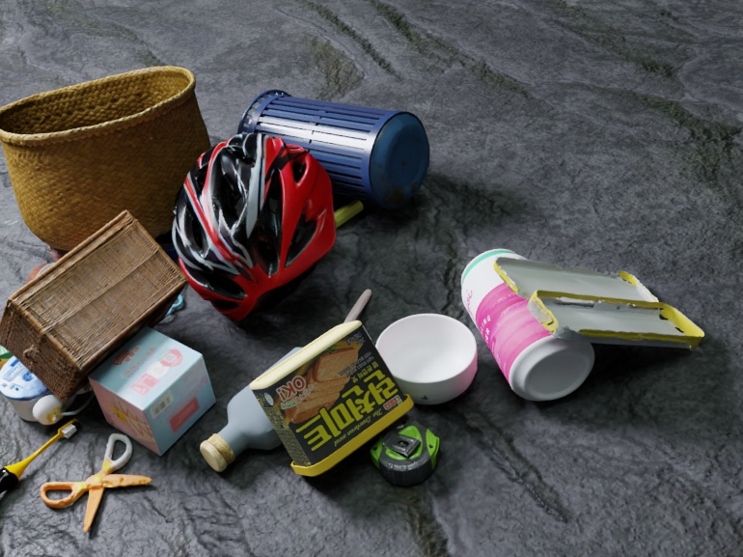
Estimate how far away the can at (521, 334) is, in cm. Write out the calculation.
Edge pixels: (469, 261), (572, 392)
Physical span across the line of sight ~ 17.6 cm
Span in the image = sqrt((572 - 469)**2 + (392 - 261)**2) = 167 px
Focal length ~ 890 px
Distance from the camera = focal length * physical span / span in the image = 890 * 17.6 / 167 = 93.8 cm
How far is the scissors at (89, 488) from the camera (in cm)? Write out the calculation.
Edge pixels: (47, 506), (132, 443)
Physical span across the line of sight ~ 11.2 cm
Span in the image = sqrt((132 - 47)**2 + (506 - 443)**2) = 106 px
Distance from the camera = focal length * physical span / span in the image = 890 * 11.2 / 106 = 94.0 cm
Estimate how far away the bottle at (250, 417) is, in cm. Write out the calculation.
Edge pixels: (300, 347), (214, 469)
Physical span across the line of sight ~ 15.9 cm
Span in the image = sqrt((300 - 214)**2 + (469 - 347)**2) = 149 px
Distance from the camera = focal length * physical span / span in the image = 890 * 15.9 / 149 = 95.0 cm
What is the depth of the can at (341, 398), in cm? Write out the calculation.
Edge pixels: (277, 435), (386, 364)
Physical span across the line of sight ~ 13.0 cm
Span in the image = sqrt((386 - 277)**2 + (435 - 364)**2) = 130 px
Distance from the camera = focal length * physical span / span in the image = 890 * 13.0 / 130 = 89.0 cm
